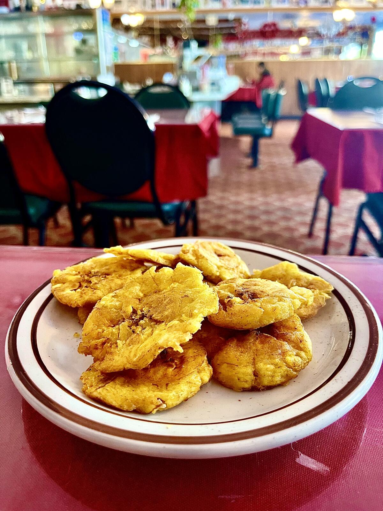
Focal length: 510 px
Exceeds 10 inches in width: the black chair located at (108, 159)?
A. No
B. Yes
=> B
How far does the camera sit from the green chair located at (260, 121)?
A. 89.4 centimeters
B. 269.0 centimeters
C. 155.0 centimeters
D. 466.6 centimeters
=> D
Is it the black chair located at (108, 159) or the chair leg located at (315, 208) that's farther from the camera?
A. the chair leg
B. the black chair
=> A
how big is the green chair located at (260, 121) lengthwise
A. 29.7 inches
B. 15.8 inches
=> A
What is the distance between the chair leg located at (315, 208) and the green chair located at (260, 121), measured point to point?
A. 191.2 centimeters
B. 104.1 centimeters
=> A
